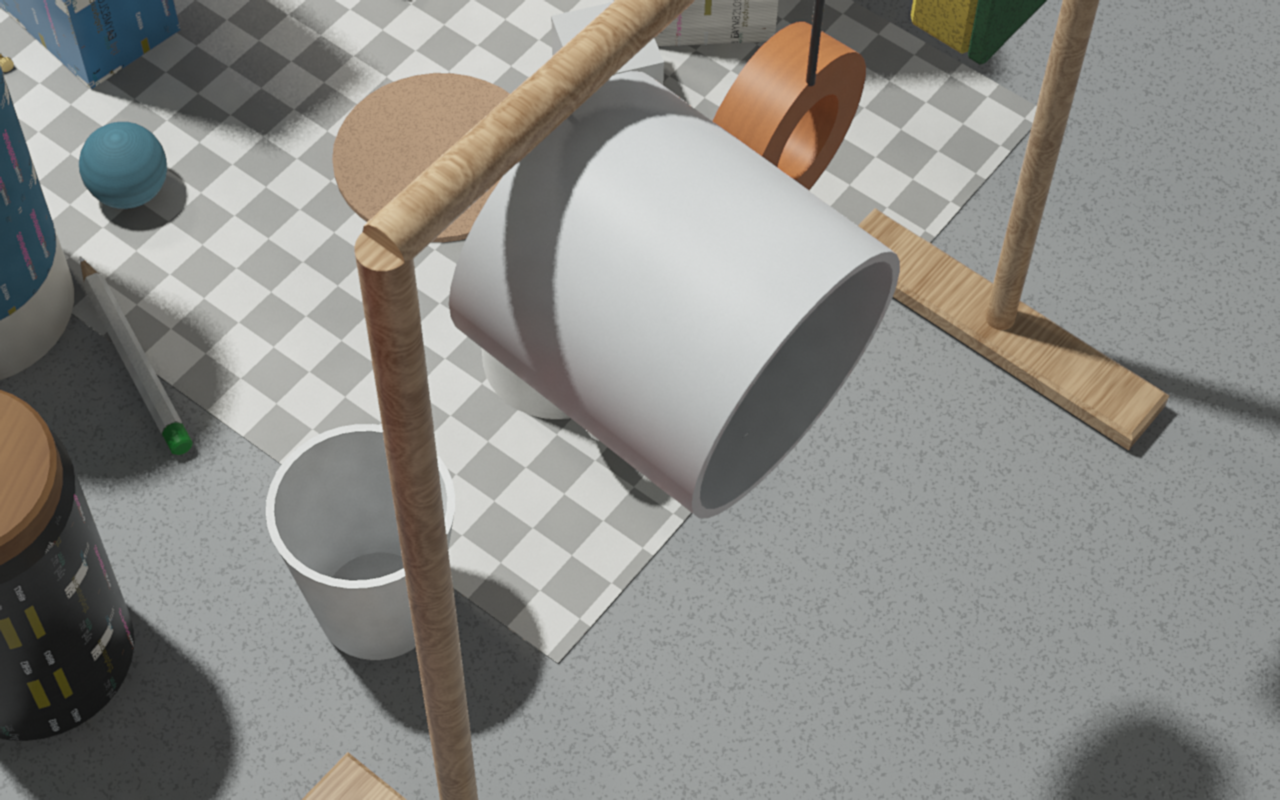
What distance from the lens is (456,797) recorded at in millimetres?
777

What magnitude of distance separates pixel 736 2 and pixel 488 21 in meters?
0.125

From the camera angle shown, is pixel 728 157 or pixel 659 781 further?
pixel 659 781

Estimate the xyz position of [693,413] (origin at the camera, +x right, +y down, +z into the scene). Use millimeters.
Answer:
(13, 3, 540)

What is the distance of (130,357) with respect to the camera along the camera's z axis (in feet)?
3.327

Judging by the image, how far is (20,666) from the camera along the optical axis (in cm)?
86.9

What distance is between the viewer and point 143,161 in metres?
1.043

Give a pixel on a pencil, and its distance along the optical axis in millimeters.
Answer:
[135,360], 1013 millimeters

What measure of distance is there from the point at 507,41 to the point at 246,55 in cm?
12.7

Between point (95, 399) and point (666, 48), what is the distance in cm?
32.5

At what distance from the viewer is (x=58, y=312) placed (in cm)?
102.1

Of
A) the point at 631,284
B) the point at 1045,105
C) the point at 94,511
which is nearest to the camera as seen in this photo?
the point at 631,284

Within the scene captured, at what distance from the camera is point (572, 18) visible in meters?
1.080

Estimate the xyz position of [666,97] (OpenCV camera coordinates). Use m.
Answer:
(0.007, -0.075, 0.573)

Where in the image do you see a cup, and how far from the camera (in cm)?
[347, 539], 95.7 cm

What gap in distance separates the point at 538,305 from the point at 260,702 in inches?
16.95

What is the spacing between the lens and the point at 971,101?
3.644 ft

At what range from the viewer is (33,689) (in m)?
0.886

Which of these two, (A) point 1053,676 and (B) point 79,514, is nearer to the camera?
(B) point 79,514
